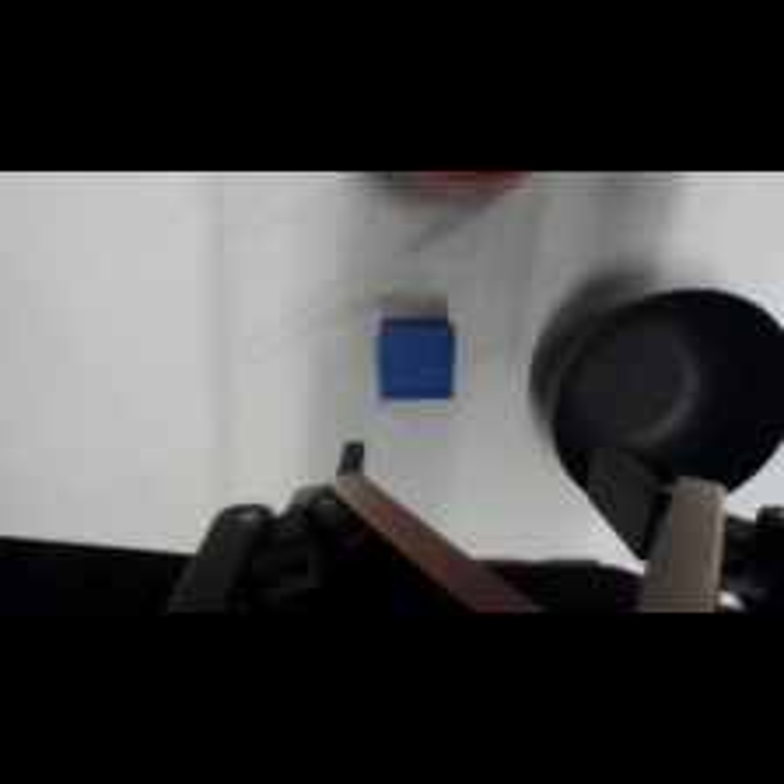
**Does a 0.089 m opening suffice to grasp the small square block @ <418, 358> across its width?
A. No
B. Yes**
B. Yes

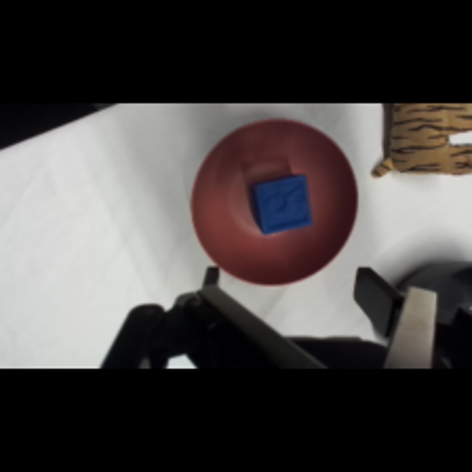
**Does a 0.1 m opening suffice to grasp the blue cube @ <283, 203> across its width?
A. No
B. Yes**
B. Yes

